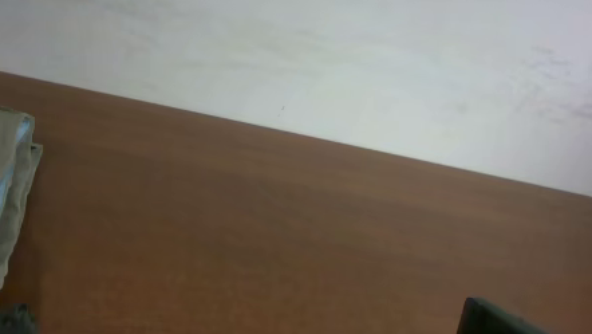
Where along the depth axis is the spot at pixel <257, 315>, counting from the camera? It's 12.8 in away.
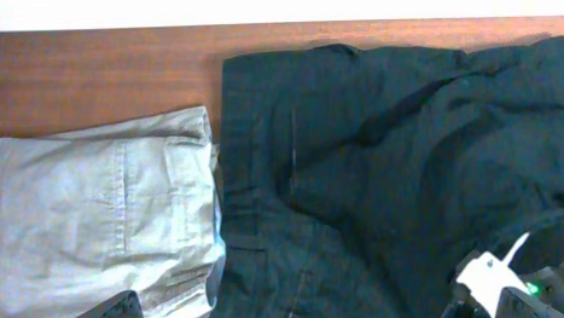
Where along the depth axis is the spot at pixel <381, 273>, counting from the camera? It's 18.4 in away.
